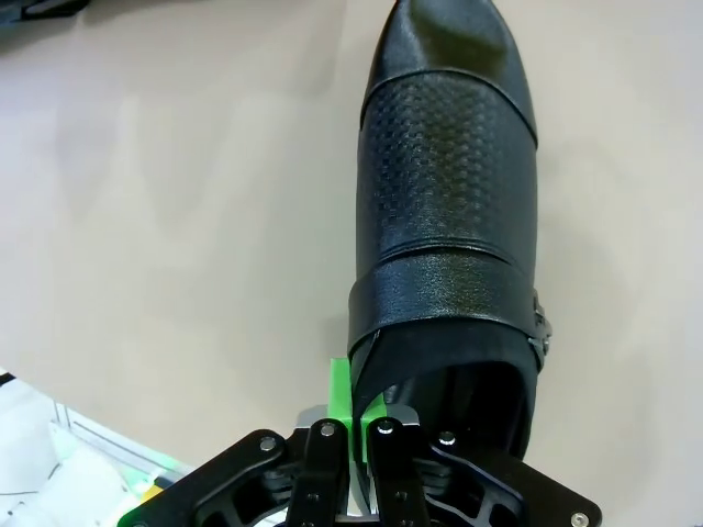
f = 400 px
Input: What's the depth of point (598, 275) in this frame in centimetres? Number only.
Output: 19.6
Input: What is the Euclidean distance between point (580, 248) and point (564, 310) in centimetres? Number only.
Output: 3.6
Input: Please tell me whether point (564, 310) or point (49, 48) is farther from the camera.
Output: point (49, 48)
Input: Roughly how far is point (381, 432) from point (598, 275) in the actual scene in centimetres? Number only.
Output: 16.5
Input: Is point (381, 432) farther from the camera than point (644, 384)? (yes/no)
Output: No.
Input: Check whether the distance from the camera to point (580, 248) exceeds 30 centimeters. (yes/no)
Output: No.
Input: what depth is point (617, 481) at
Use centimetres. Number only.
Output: 21.4
